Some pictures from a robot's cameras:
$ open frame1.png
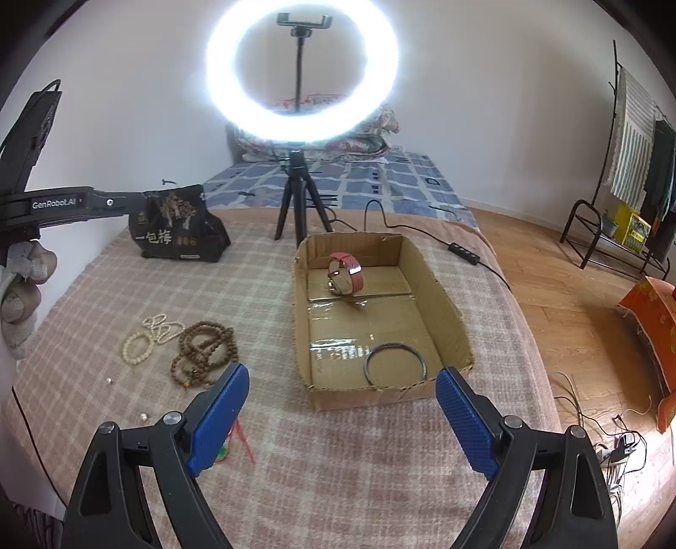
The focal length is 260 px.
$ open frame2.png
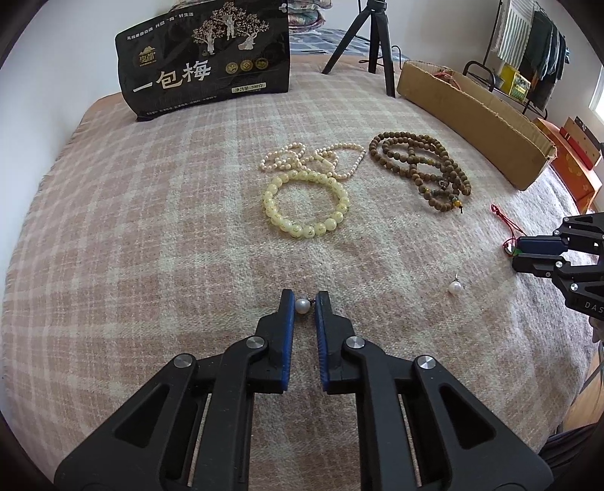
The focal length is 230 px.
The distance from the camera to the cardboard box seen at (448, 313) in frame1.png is 28.6cm.
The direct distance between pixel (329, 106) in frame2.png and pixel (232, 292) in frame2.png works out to 23.9cm.
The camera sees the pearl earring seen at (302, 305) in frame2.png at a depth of 12.0cm.
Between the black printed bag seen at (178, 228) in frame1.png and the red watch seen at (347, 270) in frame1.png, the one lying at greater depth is the black printed bag.
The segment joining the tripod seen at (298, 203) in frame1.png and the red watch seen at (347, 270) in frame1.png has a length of 14.6cm.
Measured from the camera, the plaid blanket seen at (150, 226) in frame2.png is 14.6cm away.
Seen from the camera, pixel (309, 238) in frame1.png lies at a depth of 39.2cm.
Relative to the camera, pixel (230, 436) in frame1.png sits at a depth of 22.0cm.
